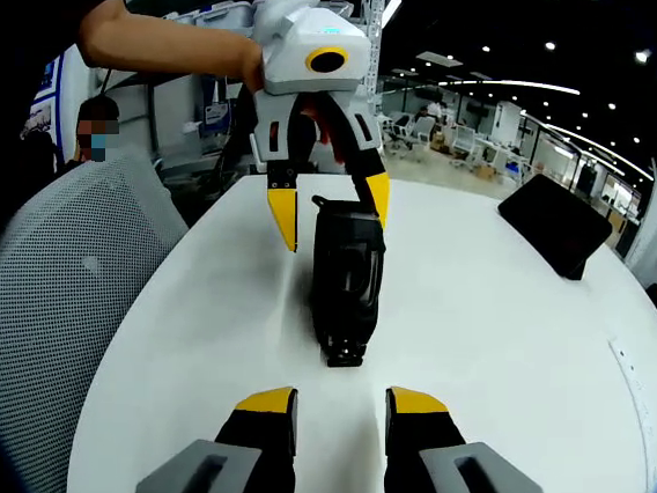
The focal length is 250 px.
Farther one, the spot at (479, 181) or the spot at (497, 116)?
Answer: The spot at (497, 116), by depth.
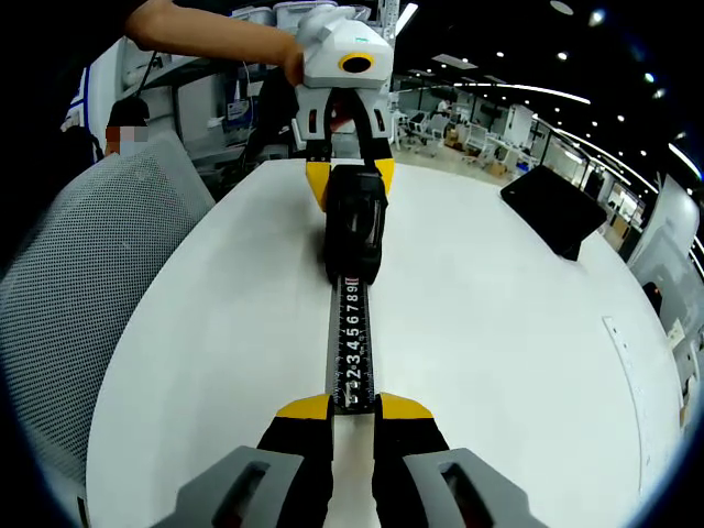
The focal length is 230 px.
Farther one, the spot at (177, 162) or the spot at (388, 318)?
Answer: The spot at (177, 162), by depth.
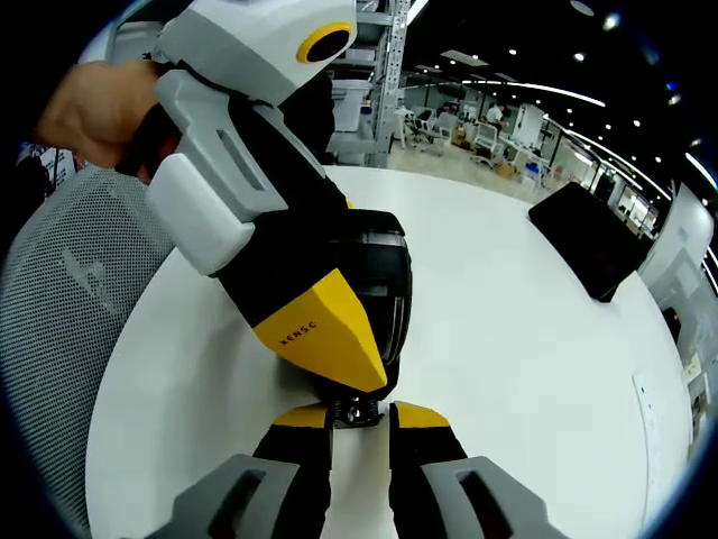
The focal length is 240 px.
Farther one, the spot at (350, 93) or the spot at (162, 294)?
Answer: The spot at (350, 93), by depth.
